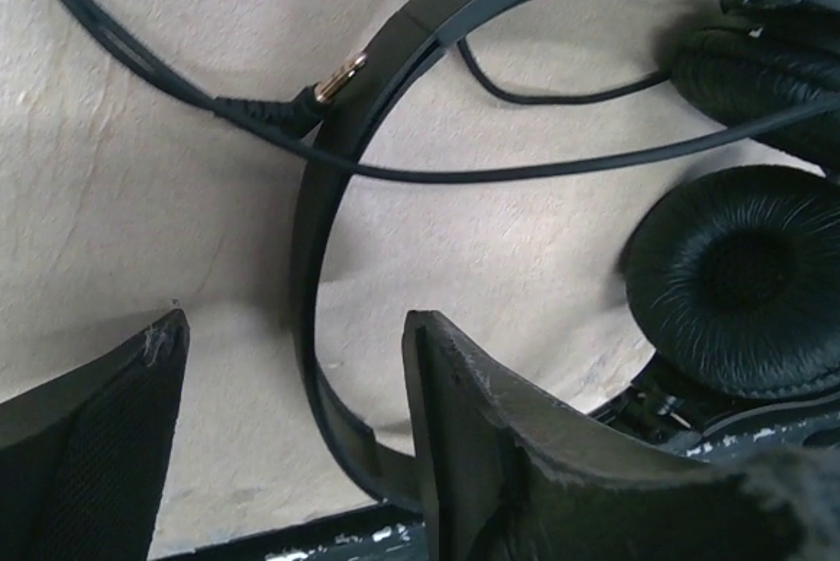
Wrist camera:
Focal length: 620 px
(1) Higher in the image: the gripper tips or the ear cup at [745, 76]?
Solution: the ear cup at [745, 76]
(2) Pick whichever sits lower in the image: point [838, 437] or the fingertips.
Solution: point [838, 437]
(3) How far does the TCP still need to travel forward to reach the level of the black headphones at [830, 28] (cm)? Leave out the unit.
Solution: 3.5
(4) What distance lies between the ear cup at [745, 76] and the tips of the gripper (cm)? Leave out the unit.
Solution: 11.7
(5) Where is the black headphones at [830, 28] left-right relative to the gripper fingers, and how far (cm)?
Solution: right: 11.0
